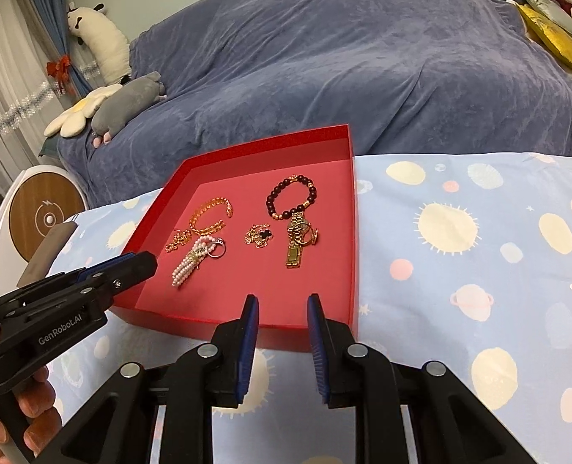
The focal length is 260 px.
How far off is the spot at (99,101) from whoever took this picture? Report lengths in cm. About 91.5 centimeters.
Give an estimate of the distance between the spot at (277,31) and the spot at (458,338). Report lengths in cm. About 116.5 centimeters.
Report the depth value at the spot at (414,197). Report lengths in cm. About 25.2 centimeters.
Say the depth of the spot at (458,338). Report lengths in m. About 0.145 meters.
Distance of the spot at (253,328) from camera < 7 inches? Yep.
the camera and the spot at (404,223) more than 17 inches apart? Nope.
